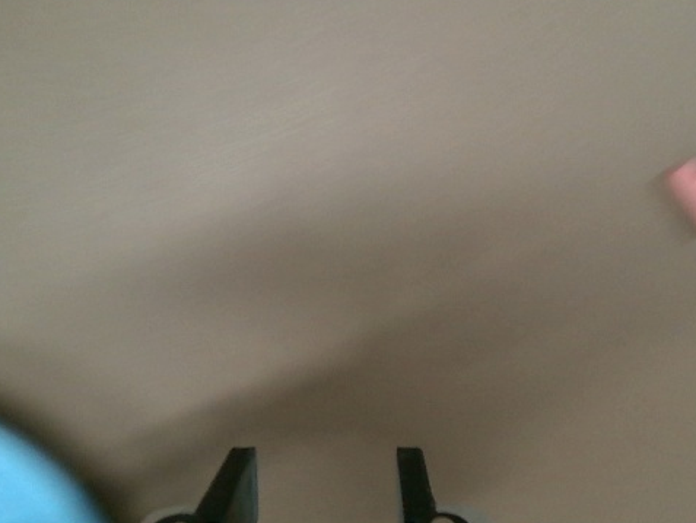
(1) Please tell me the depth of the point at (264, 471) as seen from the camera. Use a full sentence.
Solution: From where the picture was taken, the point at (264, 471) is about 223 millimetres away.
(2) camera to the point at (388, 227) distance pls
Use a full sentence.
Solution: Looking through the camera, the point at (388, 227) is about 217 millimetres away.
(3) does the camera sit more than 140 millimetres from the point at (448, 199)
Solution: Yep.
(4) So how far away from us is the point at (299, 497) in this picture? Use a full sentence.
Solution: The image puts the point at (299, 497) at a depth of 225 millimetres.
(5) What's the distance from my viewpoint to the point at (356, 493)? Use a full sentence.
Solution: The z-distance from the camera to the point at (356, 493) is 227 millimetres.
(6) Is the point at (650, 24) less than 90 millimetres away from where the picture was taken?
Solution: Nope.
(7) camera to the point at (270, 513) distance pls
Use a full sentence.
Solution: The camera is separated from the point at (270, 513) by 225 millimetres.
